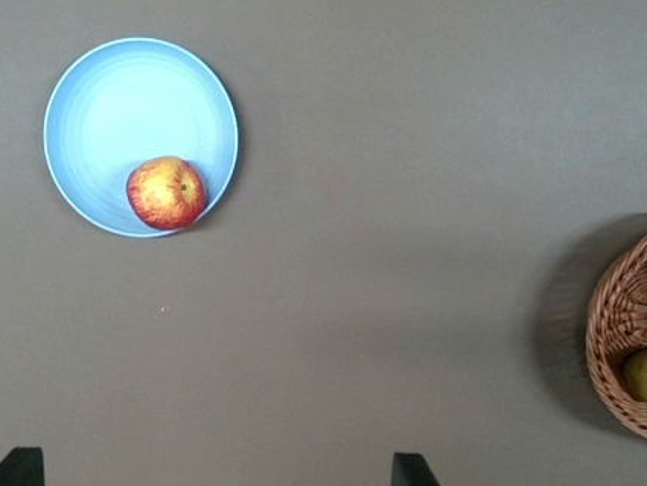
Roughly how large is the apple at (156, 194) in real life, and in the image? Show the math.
Actual size ≈ 7.8 cm
Opposite edges: (127, 194), (206, 194)
Size in pixels = 206 − 127 = 79 px
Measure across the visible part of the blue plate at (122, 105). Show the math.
Actual size ≈ 20.0 cm
Opposite edges: (55, 183), (225, 87)
Size in pixels = √((225 − 55)² + (183 − 87)²) = 195 px
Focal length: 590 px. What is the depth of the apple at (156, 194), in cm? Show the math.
Depth = focal length × actual size / size in pixels = 590 × 7.8 / 79 = 58.3 cm
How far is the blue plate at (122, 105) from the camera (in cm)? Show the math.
Depth = focal length × actual size / size in pixels = 590 × 20.0 / 195 = 60.5 cm
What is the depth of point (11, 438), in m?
0.680
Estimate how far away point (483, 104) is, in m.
0.611
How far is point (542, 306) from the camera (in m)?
0.645
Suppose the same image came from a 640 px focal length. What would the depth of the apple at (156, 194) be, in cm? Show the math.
Depth = focal length × actual size / size in pixels = 640 × 7.8 / 79 = 63.2 cm
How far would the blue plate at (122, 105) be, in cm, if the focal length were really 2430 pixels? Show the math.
Depth = focal length × actual size / size in pixels = 2430 × 20.0 / 195 = 249.2 cm
